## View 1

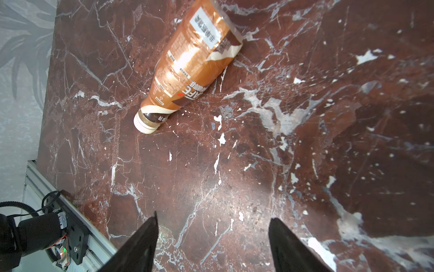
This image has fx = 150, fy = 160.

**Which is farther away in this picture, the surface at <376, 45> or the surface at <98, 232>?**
The surface at <98, 232>.

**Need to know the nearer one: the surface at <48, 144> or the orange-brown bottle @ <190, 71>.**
The orange-brown bottle @ <190, 71>.

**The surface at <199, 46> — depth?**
13.1 cm.

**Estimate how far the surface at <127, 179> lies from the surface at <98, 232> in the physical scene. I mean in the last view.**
13.5 cm.

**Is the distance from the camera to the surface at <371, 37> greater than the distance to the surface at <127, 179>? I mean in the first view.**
No.

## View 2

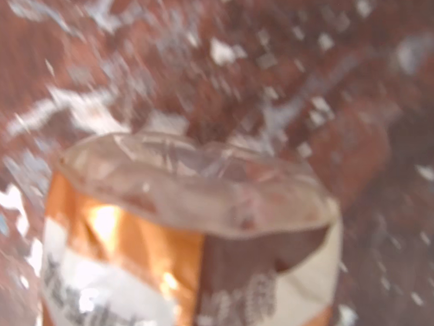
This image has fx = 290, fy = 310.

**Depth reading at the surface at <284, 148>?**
9.8 cm.

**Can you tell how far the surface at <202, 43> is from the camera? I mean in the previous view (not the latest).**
13.0 cm.

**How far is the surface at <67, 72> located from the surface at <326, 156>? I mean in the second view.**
8.7 cm.

